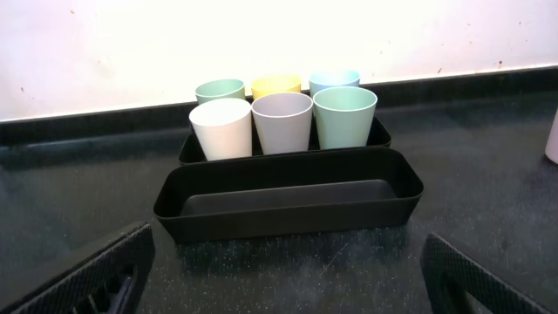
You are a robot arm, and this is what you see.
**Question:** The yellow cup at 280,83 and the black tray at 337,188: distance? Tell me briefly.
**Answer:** The yellow cup at 280,83 and the black tray at 337,188 are 200 mm apart.

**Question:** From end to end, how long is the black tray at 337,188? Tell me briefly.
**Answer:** In real life, the black tray at 337,188 is about 263 mm long.

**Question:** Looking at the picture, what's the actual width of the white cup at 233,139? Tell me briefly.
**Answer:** A grasp on the white cup at 233,139 requires a jaw opening of about 66 mm.

